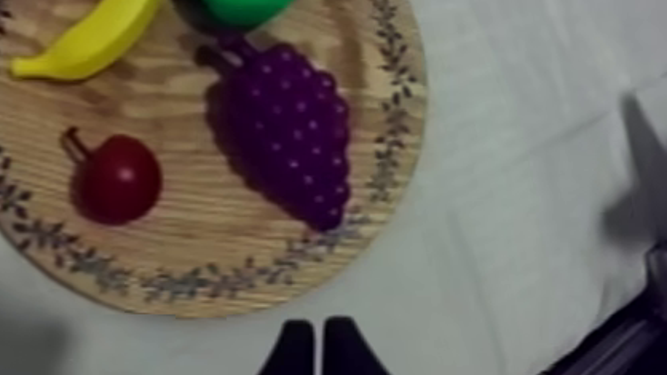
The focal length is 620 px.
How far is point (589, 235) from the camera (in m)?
0.495
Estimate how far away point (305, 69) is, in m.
0.371
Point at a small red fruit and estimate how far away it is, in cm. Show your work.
Position in the image: (118, 171)
Endpoints: (108, 137), (124, 224)
Span in pixels = √((124 - 108)² + (224 - 137)²) = 88 px
Actual span ≈ 5.0 cm
Distance from the camera = focal length × actual span / span in pixels = 620 × 5.0 / 88 = 35.2 cm
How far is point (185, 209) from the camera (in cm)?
38.8
